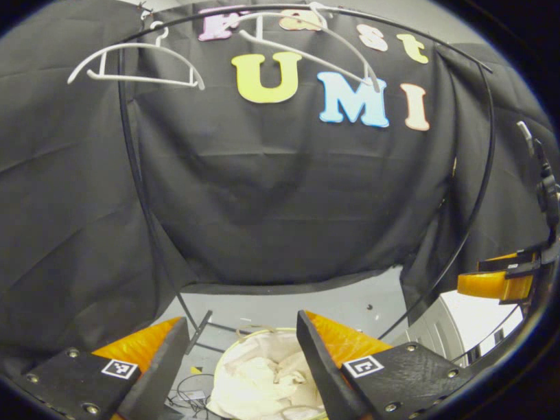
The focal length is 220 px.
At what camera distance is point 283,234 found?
43.21 inches

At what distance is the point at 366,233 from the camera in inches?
44.60

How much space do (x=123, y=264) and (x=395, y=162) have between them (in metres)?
1.453

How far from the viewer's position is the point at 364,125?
849mm

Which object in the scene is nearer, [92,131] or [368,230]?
[92,131]

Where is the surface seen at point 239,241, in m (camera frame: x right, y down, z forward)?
(-0.205, 0.184, 1.108)

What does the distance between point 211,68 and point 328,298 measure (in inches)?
60.06

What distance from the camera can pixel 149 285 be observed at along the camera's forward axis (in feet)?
3.409

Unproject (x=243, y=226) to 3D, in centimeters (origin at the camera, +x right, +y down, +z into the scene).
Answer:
(-17.5, 9.0, 106.1)

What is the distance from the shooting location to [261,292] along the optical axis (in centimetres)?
128.6

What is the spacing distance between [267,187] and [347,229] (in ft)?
1.603

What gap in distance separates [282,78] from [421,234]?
1199 mm

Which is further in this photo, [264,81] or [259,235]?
[259,235]

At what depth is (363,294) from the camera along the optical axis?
1.221 metres

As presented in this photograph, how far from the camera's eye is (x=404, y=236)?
1.146 metres

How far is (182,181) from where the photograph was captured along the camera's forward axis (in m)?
0.940

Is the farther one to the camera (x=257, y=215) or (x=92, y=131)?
(x=257, y=215)
